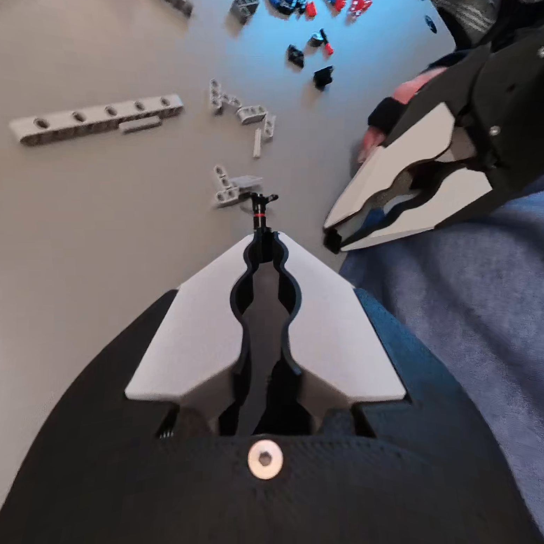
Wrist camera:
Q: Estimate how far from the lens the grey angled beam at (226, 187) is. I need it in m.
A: about 0.172 m
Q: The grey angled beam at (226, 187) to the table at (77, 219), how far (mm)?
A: about 81 mm
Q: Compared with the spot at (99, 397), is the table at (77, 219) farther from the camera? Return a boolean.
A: true
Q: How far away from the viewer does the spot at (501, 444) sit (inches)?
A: about 5.3 in
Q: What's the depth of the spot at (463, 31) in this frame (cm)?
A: about 151.2 cm
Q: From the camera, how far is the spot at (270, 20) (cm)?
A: about 24.5 cm
